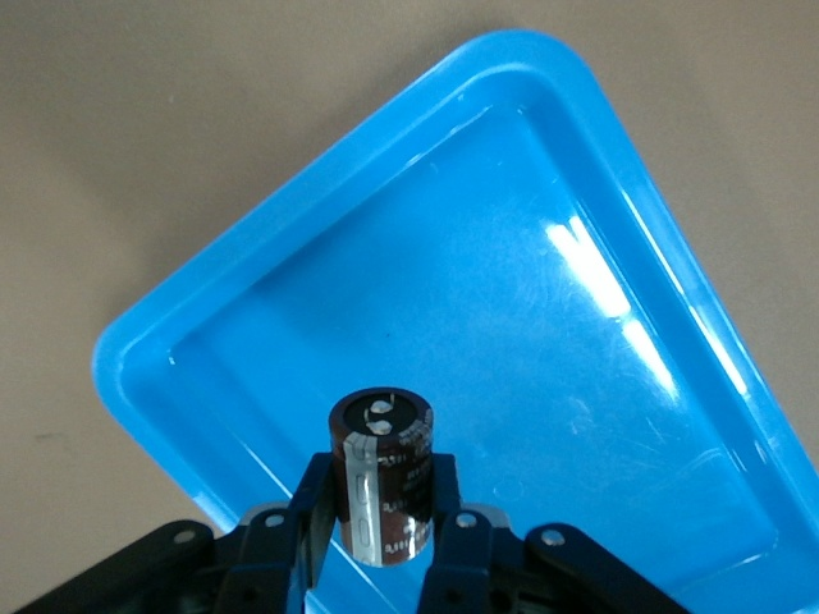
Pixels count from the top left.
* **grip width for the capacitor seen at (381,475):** 1 inch
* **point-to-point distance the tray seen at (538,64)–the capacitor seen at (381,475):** 6 inches
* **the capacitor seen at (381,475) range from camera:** 5 inches
